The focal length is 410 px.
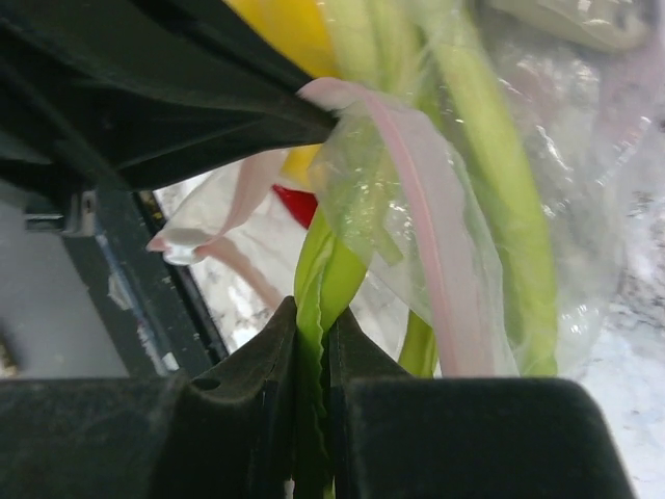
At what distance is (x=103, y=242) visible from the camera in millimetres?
361

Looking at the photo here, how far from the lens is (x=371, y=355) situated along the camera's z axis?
0.090 m

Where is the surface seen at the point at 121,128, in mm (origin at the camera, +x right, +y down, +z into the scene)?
(-65, -37, 123)

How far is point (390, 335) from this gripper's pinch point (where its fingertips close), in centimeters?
10.6

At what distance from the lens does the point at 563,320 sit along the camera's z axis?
0.192 meters

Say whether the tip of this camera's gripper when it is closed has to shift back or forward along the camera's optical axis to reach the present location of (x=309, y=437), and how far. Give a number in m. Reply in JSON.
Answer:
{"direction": "back", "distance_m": 0.054}

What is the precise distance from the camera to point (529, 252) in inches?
6.32

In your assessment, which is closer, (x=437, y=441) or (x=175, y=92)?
(x=437, y=441)

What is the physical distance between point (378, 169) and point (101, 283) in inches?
13.62

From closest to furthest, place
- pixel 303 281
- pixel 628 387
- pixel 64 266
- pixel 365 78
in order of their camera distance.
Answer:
pixel 303 281 → pixel 365 78 → pixel 628 387 → pixel 64 266

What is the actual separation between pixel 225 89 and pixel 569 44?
140mm

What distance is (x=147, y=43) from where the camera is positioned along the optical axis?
8.9 cm

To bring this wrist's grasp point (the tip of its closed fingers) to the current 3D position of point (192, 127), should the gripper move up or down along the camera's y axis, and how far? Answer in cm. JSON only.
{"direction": "up", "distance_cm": 5.9}

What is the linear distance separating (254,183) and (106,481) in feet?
0.536

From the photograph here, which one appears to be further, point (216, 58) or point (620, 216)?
point (620, 216)

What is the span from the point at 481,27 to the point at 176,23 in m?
0.133

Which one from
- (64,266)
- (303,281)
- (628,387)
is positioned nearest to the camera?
(303,281)

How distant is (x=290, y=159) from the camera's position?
0.609 ft

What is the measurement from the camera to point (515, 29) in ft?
0.555

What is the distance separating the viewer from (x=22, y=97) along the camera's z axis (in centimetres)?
8.2

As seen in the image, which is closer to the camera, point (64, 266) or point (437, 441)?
point (437, 441)

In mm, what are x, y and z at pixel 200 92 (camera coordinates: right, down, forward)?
(-34, -40, 102)

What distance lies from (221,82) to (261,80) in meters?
0.016

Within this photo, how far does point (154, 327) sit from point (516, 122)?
32.7 centimetres

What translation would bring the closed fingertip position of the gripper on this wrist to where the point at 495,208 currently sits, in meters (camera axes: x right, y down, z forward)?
(0.069, -0.037, 0.011)

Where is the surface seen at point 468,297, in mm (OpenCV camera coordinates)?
(36, 13, 111)

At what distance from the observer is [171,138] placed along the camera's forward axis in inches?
4.95
